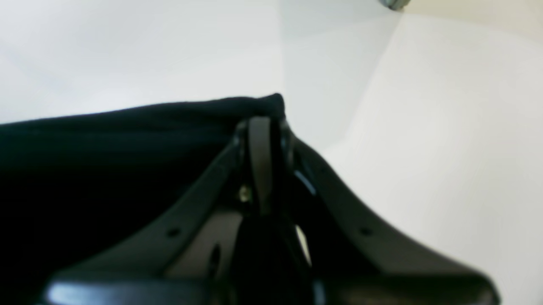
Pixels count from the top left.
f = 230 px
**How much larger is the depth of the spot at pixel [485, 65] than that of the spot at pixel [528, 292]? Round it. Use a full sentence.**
The spot at pixel [485, 65] is farther from the camera than the spot at pixel [528, 292] by 10 cm.

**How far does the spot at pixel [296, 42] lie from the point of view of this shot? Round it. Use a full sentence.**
The distance between the lens and the spot at pixel [296, 42] is 31 cm.

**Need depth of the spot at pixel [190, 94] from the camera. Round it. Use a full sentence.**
The estimated depth of the spot at pixel [190, 94] from the camera is 27 cm.

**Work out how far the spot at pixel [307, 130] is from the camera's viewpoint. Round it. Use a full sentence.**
Looking through the camera, the spot at pixel [307, 130] is about 26 cm away.

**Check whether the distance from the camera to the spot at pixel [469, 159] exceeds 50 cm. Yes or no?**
no

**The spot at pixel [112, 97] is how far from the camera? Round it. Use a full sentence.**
Seen from the camera, the spot at pixel [112, 97] lies at a depth of 26 cm.

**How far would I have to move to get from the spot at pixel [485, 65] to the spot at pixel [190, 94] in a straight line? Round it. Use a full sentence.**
The distance of the spot at pixel [485, 65] from the spot at pixel [190, 94] is about 39 cm.

